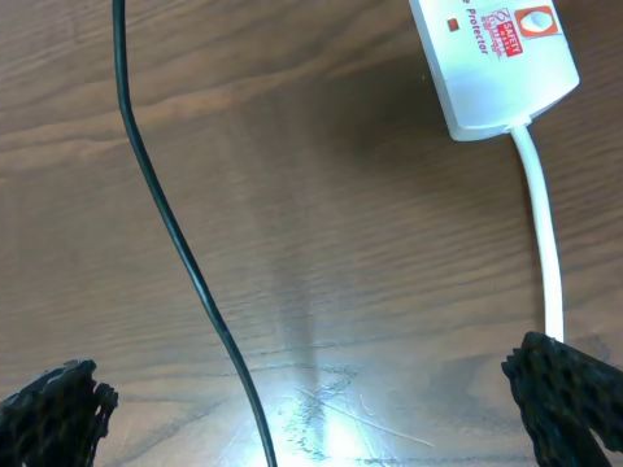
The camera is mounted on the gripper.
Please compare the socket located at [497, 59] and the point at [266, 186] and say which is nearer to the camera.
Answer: socket located at [497, 59]
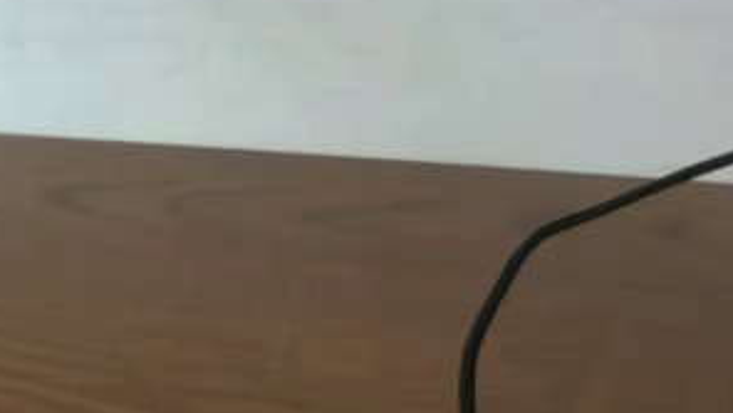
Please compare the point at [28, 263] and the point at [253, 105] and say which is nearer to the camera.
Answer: point at [28, 263]
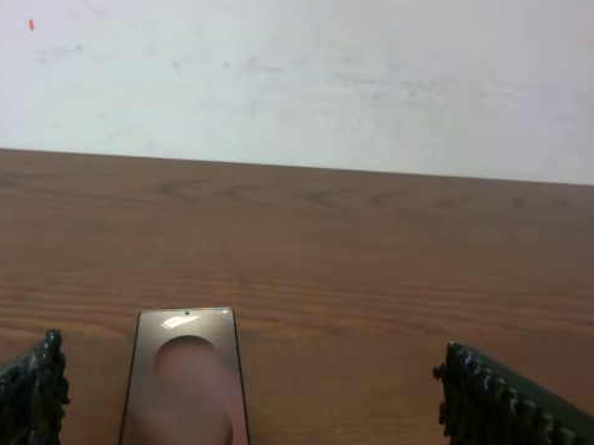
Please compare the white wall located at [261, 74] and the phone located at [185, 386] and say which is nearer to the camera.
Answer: phone
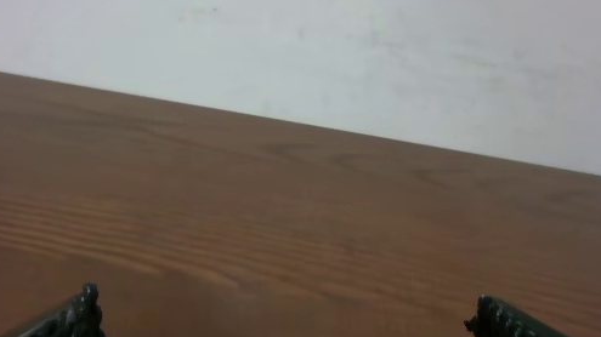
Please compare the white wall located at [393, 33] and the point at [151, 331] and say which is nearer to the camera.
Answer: point at [151, 331]
